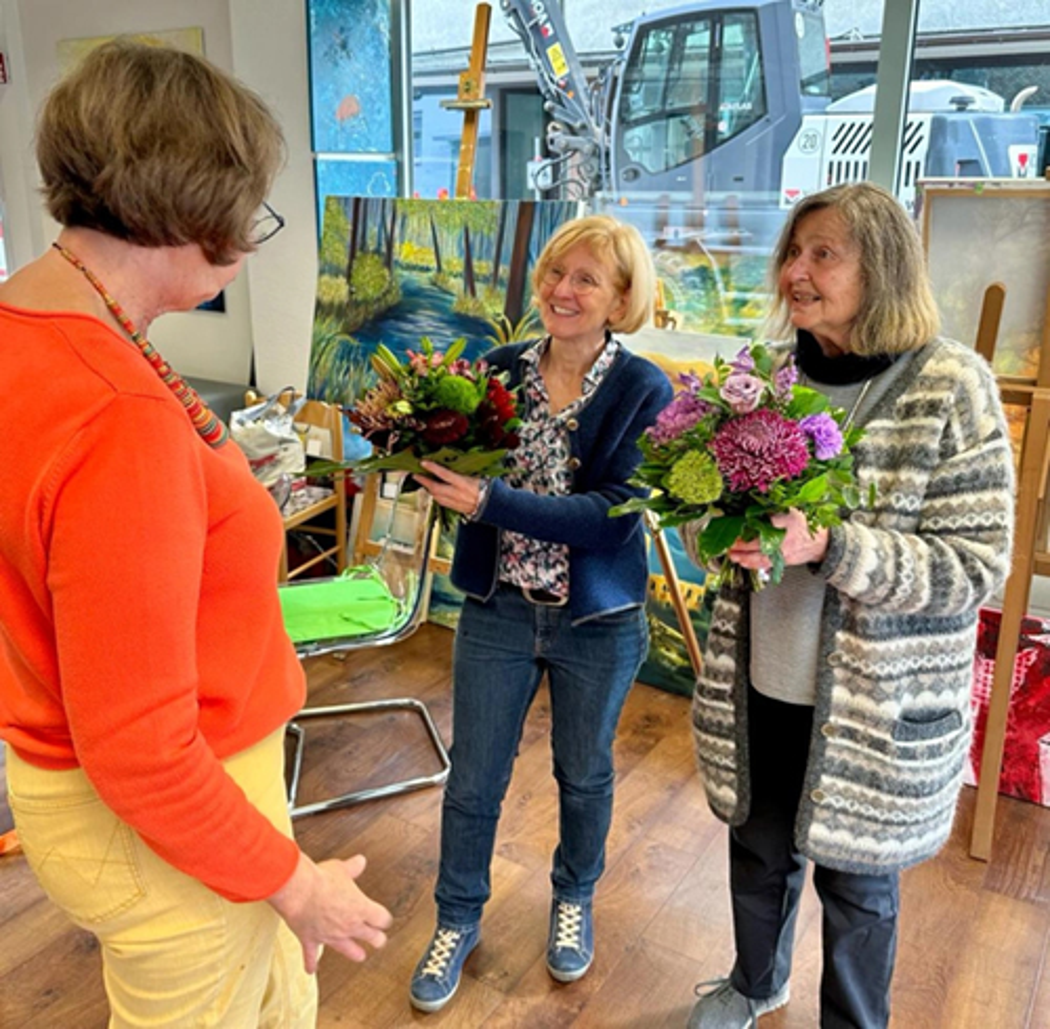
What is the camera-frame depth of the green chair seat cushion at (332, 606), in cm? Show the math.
Edges: (283, 620), (398, 600)
True span parallel to the image plane ≈ 33.1 cm
Span in the image = sqrt((398 - 283)^2 + (620 - 600)^2) = 117 px
Focal length ≈ 980 px
Distance = focal length * true span / span in the image = 980 * 33.1 / 117 = 277.2 cm
